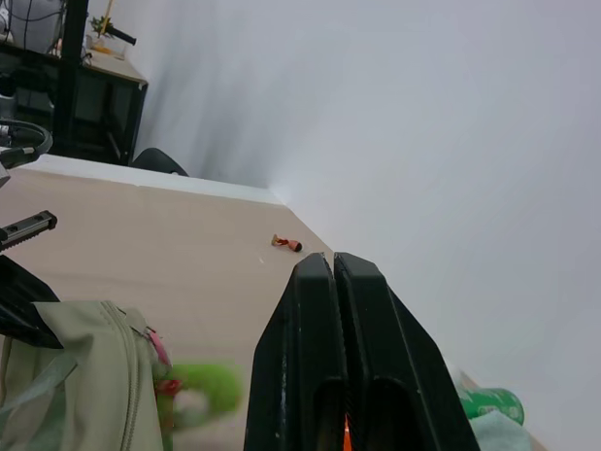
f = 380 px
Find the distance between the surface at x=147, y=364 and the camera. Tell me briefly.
Depth: 24.9 centimeters.
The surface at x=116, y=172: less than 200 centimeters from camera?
Yes
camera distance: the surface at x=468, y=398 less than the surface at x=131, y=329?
No
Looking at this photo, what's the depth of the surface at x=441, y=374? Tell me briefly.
I'd say 6.3 centimeters.
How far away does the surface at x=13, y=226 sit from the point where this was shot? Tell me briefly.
The surface at x=13, y=226 sits about 27.2 centimeters away.
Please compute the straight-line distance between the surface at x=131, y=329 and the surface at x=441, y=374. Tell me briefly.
~23.9 centimeters
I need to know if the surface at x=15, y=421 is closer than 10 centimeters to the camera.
No
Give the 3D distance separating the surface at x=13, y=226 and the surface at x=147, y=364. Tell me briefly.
approx 14.2 centimeters
